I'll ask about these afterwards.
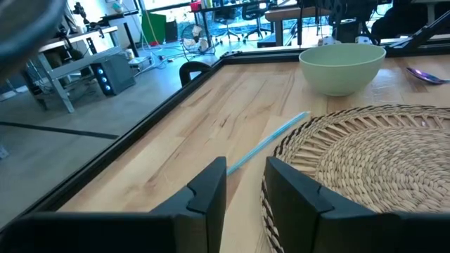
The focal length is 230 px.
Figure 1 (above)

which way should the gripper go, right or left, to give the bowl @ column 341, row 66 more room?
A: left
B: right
A: left
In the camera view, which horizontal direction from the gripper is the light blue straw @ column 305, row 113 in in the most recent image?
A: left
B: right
B: right
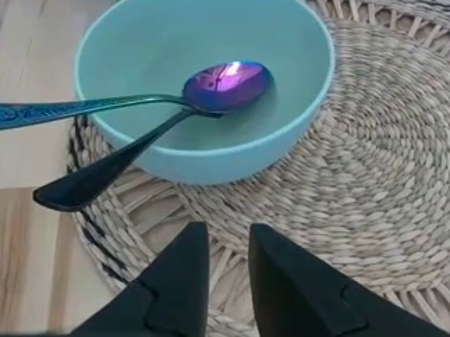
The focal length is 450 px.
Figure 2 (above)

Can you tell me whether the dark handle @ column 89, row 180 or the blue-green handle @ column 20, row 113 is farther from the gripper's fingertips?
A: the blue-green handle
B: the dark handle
A: the blue-green handle
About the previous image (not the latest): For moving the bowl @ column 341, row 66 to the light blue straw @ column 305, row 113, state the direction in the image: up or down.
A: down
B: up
A: down
